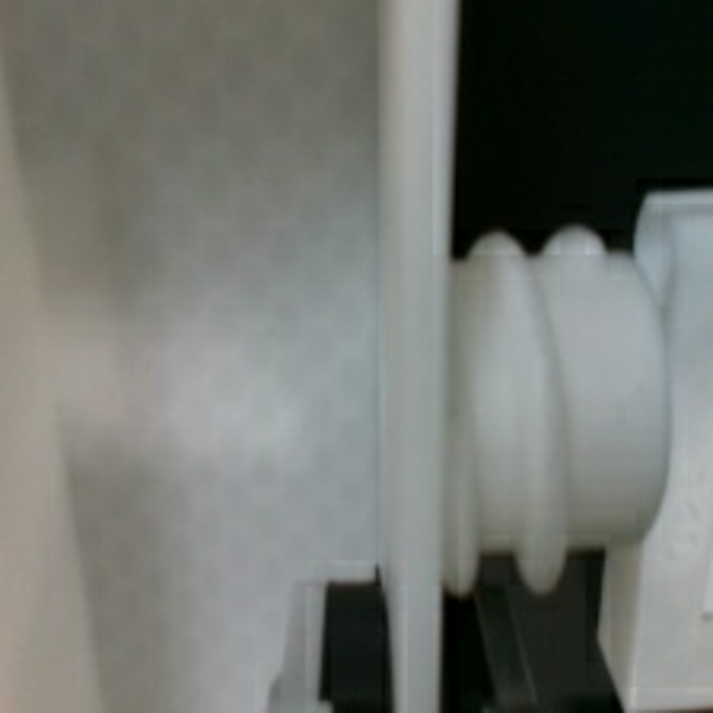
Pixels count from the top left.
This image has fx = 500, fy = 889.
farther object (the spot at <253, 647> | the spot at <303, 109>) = The spot at <253, 647>.
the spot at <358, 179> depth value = 9.7 cm.
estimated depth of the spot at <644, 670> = 9.2 cm.
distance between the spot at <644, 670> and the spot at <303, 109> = 8.6 cm.
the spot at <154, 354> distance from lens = 10.3 cm.
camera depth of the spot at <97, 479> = 10.7 cm.
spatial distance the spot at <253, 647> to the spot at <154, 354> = 4.4 cm.
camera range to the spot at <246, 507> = 11.0 cm.
